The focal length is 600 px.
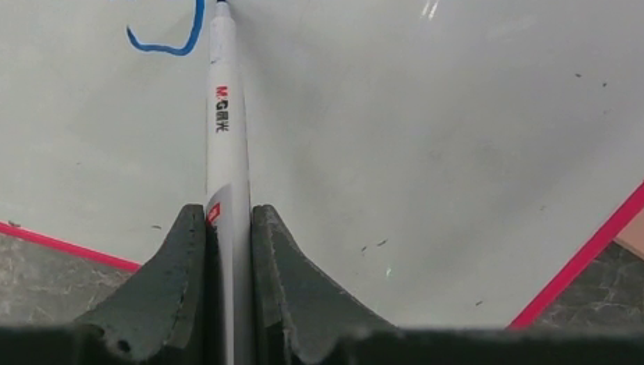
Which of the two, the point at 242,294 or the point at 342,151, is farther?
the point at 342,151

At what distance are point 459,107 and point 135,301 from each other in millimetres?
137

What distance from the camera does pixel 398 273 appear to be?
0.830 feet

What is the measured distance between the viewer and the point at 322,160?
0.708 ft

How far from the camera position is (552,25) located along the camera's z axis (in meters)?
0.174

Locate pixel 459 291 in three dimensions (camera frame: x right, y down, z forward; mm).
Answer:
(55, 44, 257)

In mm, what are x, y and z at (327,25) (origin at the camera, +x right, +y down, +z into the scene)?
(1, -47, 180)

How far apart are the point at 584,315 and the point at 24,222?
284 millimetres

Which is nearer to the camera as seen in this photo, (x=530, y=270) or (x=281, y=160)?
(x=281, y=160)

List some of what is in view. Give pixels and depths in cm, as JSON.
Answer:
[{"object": "white-barrelled pen", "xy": [226, 120], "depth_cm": 14.9}]

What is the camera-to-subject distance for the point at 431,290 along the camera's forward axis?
0.258 meters

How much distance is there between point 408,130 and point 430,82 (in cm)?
1.9

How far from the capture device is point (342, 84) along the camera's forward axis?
19.3 centimetres

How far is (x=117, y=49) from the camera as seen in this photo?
193 millimetres

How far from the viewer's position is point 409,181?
0.218 metres

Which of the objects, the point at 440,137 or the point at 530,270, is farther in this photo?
the point at 530,270

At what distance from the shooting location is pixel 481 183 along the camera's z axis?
0.216m

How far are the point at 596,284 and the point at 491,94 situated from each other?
18.9 cm
